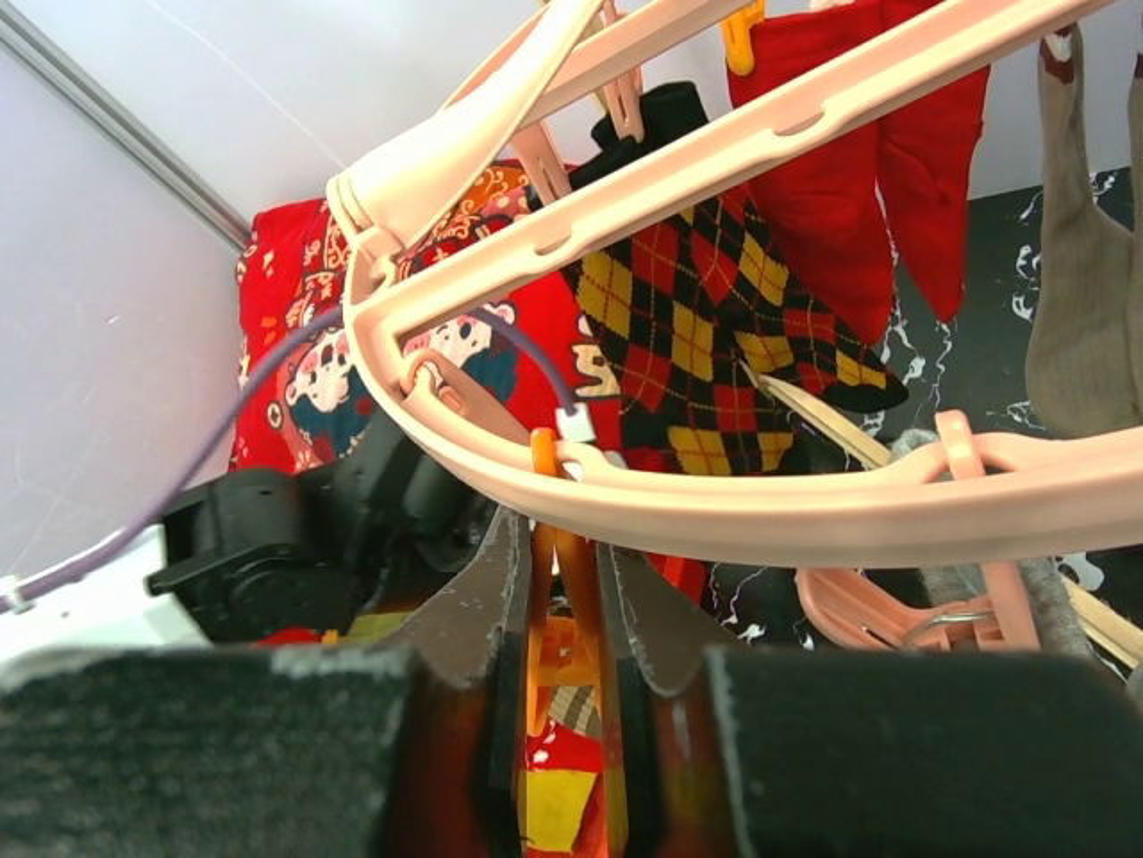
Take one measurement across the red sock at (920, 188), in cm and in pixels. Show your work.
Physical size ≈ 4.5 cm
Edges: (879, 183), (966, 194)
Size in the image = √((966 − 879)² + (194 − 183)²) = 88 px
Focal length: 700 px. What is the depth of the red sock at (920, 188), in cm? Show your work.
Depth = focal length × physical size / size in the image = 700 × 4.5 / 88 = 35.8 cm
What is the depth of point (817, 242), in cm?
40.3
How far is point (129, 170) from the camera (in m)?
0.825
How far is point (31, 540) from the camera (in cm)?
73.4
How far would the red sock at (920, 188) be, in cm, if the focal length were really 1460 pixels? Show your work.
Depth = focal length × physical size / size in the image = 1460 × 4.5 / 88 = 74.7 cm
